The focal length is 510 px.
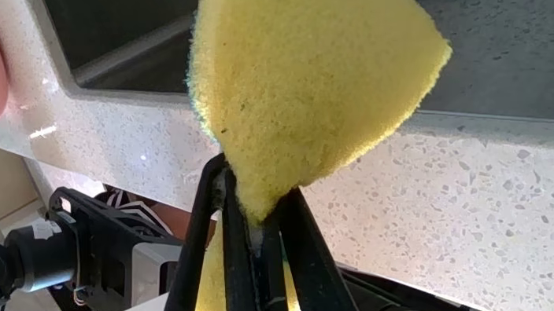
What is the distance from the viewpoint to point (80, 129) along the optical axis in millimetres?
518

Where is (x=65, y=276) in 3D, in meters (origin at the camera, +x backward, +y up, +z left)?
(-0.658, -0.168, 0.293)

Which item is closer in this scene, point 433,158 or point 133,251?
point 433,158

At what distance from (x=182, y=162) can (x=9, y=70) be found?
0.316 metres

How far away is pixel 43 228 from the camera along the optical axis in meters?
0.653

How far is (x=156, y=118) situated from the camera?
410 millimetres

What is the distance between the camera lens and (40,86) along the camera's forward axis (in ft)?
1.773

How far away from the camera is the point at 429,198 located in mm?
271

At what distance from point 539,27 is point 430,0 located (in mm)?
126

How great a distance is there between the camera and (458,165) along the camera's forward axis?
0.252 metres

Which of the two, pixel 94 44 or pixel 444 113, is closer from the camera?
pixel 444 113

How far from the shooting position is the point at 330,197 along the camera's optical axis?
1.035 feet

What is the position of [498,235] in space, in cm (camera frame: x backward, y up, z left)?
(-25.4, -3.9, -10.2)

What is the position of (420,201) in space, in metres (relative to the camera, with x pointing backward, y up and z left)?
(-0.275, -0.024, -0.072)

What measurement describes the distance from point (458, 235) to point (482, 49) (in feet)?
0.386

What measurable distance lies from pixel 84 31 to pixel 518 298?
45.0cm

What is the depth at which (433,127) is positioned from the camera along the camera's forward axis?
25.4 centimetres

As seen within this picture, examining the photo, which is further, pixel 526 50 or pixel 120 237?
pixel 120 237

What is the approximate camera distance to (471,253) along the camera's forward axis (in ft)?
0.880

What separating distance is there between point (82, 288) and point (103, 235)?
0.106 meters

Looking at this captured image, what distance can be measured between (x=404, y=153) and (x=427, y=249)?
0.058 m

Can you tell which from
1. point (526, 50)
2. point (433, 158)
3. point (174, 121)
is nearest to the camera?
point (433, 158)

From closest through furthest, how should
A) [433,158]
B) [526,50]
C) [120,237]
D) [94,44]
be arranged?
1. [433,158]
2. [526,50]
3. [94,44]
4. [120,237]
